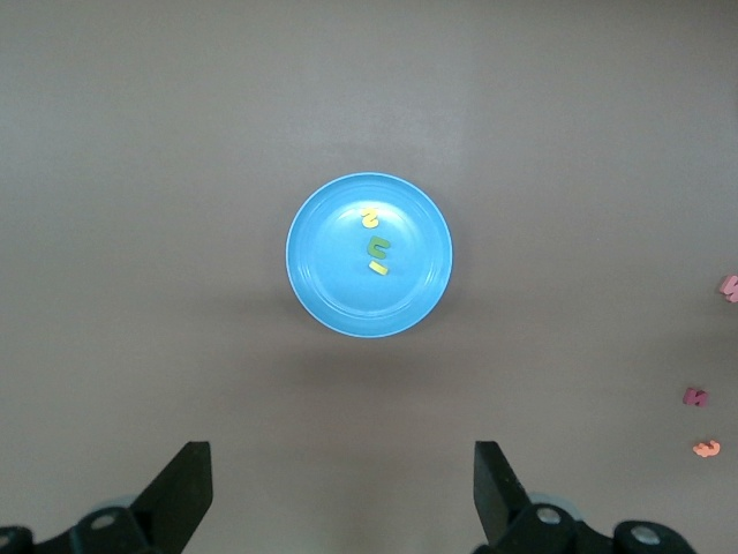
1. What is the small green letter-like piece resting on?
the blue plate
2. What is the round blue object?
a plate
3. For this image, determine the depth of the blue plate @ (334, 278). Measure in cm. Number only.
55.0
4. Measure how far the blue plate @ (334, 278) and the point at (73, 454) are from each other. Measure in cm. Number only.
43.1
5. What depth does the camera see the point at (257, 17) at in cm? Number only.
50.8
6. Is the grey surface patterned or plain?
plain
7. distance from camera to the point at (164, 187) in cm? Number only.
54.0
